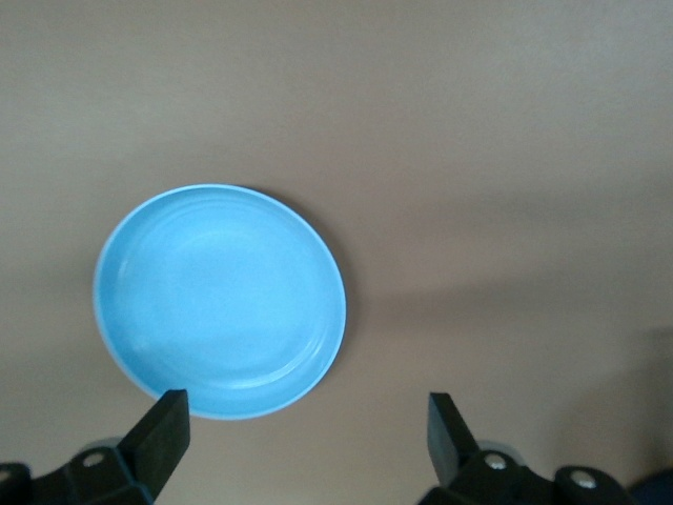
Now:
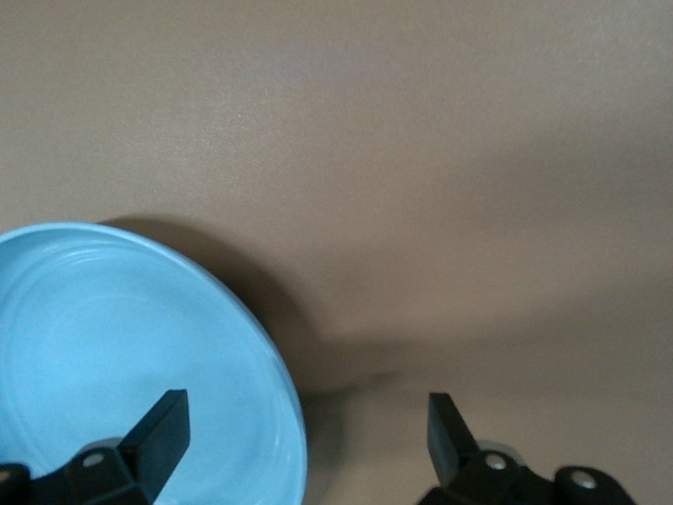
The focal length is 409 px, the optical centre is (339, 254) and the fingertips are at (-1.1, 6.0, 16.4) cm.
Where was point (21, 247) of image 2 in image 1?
[183, 195]
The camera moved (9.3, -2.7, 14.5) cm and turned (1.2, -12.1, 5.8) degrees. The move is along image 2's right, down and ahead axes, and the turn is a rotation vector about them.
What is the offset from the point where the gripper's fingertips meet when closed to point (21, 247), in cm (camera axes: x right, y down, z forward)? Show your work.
Same point in image 1: (183, 195)
Lens distortion: small
Without the rotation = (183, 195) rotated by (-1.2, 12.1, -5.8) degrees = (272, 218)
Shift in x = 272 - 21 = 251 px
Pixels from centre = 272 - 339 = -67 px
Depth = (focal length · move right - pixels from centre · move ahead) / shift = (409 · 9.3 - (-67) · 14.5) / 251 = (3803.7 - (-971.5)) / 251 = 4775.2 / 251 = 19.0 cm
Right of the camera ≈ -15.0 cm
Down from the camera ≈ -0.3 cm
From the fingertips = (right, down, depth) - fingertips = (-15.0, -0.3, 19.0) - (-1.1, 6.0, 16.4) = (-13.9, -6.3, 2.6) cm
Between the fingers? no
